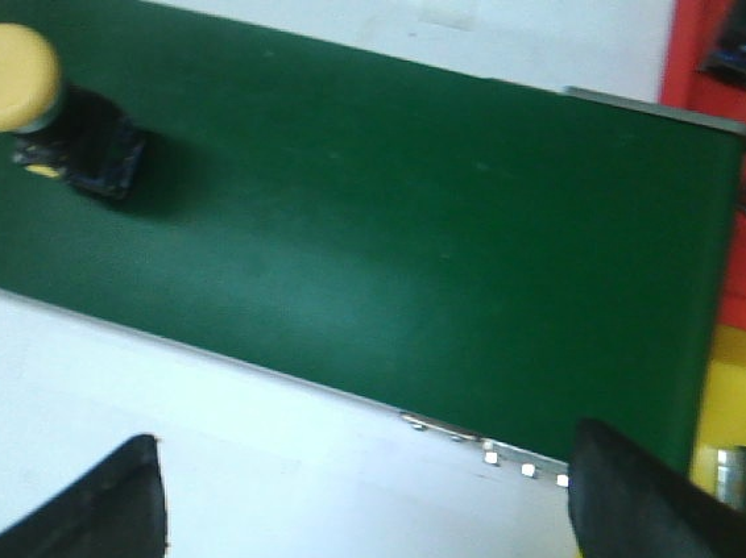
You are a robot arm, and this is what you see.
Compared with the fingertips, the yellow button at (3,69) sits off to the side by 12.0 cm left.
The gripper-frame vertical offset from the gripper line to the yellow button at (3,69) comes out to 6.7 cm up.
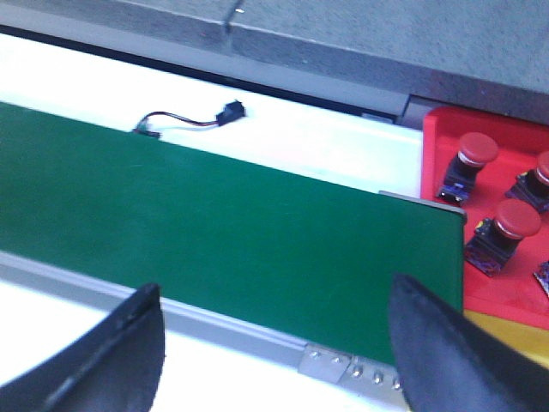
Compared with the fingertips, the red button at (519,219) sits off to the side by 20.7 cm right.
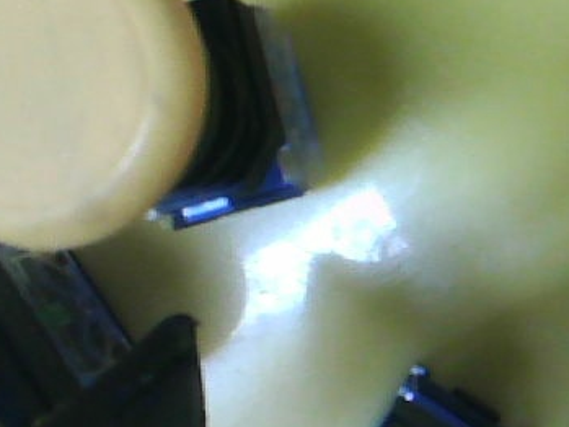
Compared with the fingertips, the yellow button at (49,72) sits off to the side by 4.2 cm left.
